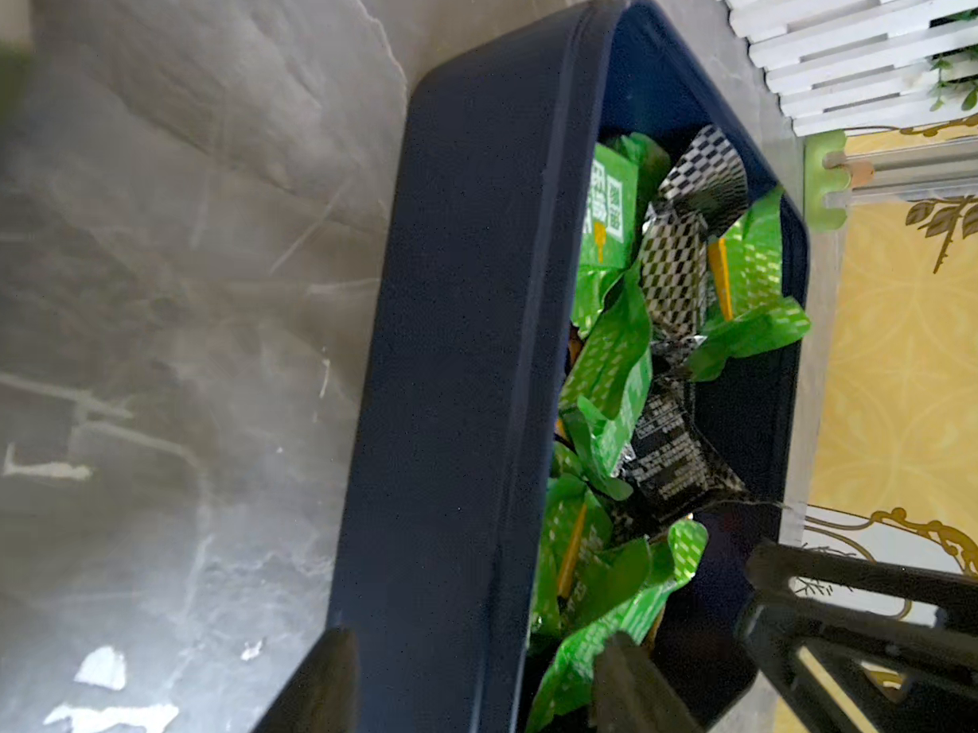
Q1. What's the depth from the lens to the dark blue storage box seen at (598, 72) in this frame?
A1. Approx. 10.9 centimeters.

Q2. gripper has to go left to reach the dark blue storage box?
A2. Nope.

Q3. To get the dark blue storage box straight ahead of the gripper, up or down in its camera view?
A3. Up.

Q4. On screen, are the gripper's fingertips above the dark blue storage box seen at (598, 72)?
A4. Nope.

